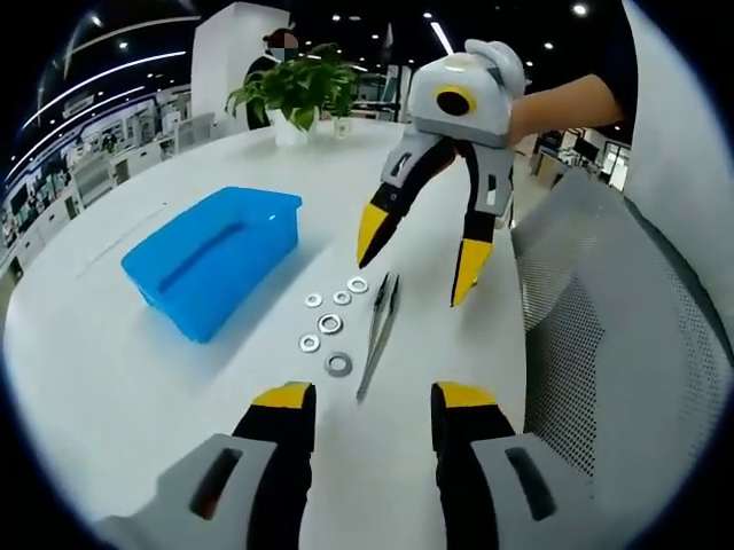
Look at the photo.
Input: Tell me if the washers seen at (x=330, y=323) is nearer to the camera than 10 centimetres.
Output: no
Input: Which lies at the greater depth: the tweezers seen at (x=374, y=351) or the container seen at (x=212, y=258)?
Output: the container
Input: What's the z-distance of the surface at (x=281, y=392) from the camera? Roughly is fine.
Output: 9 centimetres
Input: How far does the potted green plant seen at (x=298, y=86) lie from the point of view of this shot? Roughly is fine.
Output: 47 centimetres
